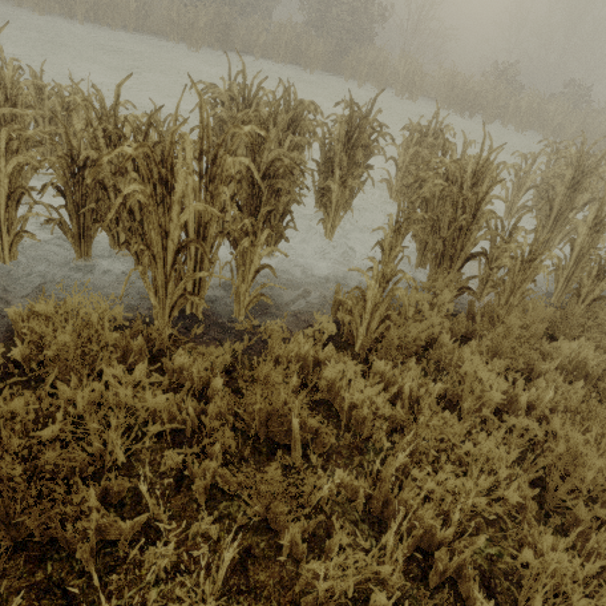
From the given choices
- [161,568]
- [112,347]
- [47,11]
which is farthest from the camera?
[47,11]

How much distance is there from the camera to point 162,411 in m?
2.99

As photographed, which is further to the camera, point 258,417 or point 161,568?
point 258,417

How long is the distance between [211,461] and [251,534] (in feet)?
1.63

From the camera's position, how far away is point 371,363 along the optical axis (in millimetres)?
4141

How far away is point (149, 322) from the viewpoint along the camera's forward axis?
13.4ft

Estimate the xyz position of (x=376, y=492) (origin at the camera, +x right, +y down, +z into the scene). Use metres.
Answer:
(0.50, 1.25, 2.90)

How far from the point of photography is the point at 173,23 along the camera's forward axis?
17.4 meters

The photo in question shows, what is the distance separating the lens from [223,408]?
2.92m

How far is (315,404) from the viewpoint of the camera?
3625mm

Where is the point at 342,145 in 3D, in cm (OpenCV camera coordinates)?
(57, -227, 592)

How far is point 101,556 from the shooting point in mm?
2546

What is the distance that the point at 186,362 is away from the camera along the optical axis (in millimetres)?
3556

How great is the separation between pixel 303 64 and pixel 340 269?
698 inches

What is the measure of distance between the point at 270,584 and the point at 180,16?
67.1 ft

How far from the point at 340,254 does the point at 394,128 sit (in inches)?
394

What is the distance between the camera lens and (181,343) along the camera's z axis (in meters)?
3.91

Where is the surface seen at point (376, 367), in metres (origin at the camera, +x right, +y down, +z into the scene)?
(0.66, 0.56, 3.75)

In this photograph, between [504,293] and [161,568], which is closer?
[161,568]

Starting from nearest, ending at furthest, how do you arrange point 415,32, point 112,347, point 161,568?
point 161,568, point 112,347, point 415,32

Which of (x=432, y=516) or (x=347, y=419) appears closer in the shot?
(x=432, y=516)

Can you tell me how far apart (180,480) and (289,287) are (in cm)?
253

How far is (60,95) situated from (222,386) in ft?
16.0
